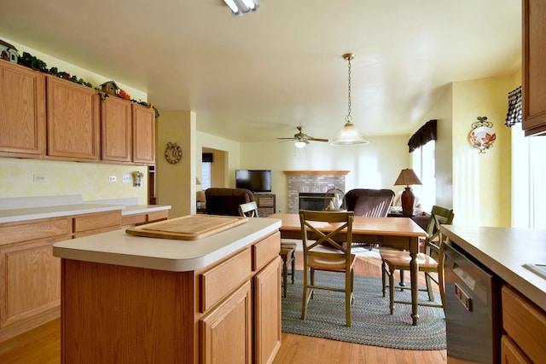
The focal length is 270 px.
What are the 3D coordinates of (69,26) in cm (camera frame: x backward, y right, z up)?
(-221, -165, 126)

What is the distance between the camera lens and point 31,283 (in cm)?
203

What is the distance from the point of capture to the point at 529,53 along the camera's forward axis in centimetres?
122

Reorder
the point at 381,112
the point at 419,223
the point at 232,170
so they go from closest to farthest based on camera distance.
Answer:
1. the point at 419,223
2. the point at 381,112
3. the point at 232,170

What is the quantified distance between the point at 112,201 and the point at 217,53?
2.17m

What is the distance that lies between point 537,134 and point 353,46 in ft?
5.68

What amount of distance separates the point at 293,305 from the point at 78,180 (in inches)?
102

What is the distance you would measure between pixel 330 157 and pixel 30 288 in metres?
7.06

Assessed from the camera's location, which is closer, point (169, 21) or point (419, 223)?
point (169, 21)

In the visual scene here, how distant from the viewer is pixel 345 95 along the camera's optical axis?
13.3ft

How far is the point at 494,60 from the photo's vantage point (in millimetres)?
2799

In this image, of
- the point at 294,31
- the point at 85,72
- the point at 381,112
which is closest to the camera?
the point at 294,31

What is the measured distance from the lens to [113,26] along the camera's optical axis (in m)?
2.19

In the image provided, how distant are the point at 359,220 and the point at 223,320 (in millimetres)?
2112

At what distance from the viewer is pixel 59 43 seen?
8.17 feet

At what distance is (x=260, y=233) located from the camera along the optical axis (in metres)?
1.33

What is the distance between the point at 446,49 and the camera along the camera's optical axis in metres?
2.59

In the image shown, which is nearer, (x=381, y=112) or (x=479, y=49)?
(x=479, y=49)

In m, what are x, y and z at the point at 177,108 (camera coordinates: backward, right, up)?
(-4.82, -1.68, 1.30)

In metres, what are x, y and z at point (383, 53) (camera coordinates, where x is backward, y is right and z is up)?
(-2.68, 1.09, 1.27)

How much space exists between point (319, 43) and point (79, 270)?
245 centimetres

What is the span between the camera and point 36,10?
2.00 meters

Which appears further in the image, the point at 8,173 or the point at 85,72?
the point at 85,72
